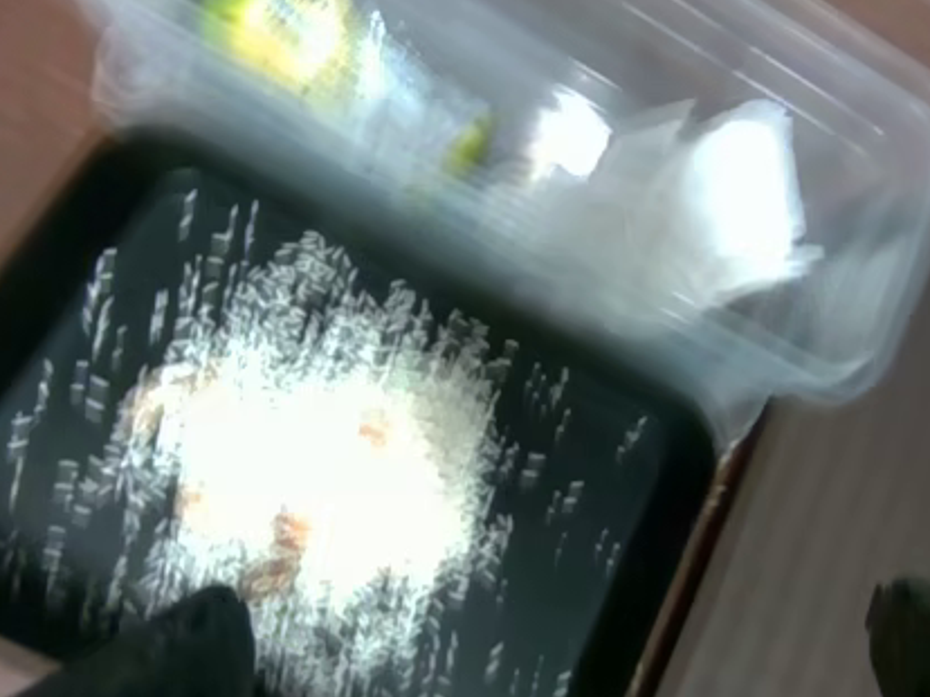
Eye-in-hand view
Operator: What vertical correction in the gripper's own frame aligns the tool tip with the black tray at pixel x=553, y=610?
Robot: Down by 157 millimeters
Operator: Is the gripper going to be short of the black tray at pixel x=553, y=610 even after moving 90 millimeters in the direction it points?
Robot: Yes
